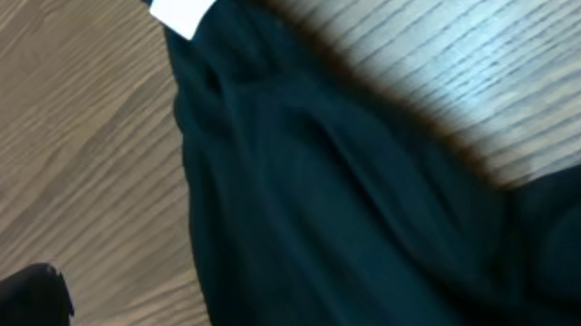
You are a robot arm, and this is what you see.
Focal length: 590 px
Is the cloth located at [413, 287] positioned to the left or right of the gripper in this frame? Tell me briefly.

For the cloth located at [413, 287], it's right.

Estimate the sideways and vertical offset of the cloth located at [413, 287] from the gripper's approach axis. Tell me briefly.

Go 1.4 inches to the right and 5.9 inches down.

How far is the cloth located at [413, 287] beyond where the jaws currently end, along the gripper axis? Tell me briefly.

6.3 inches ahead.

